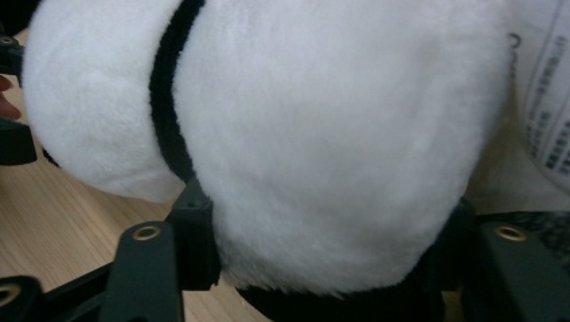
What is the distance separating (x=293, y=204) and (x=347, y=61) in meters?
0.04

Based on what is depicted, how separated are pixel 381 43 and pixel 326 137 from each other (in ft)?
0.09

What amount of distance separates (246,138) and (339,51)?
3.1cm

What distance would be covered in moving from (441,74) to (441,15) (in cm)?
1.3

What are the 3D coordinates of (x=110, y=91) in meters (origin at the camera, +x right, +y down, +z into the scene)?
(-0.061, -0.025, 0.102)

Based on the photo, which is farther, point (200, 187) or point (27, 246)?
point (27, 246)

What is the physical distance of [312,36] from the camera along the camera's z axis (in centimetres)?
7.3

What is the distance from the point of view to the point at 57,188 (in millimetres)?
220

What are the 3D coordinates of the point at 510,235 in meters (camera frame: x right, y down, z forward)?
(0.053, 0.017, 0.068)

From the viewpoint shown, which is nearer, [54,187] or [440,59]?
[440,59]

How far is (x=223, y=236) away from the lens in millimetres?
80

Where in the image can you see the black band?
[166, 114]

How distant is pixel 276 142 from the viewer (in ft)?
0.21

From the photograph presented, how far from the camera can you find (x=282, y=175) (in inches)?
2.65

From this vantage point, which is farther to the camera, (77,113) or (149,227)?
(77,113)

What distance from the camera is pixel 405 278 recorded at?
77mm

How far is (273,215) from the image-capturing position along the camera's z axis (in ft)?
0.24

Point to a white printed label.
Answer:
(543, 101)

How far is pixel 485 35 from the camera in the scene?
6.7cm
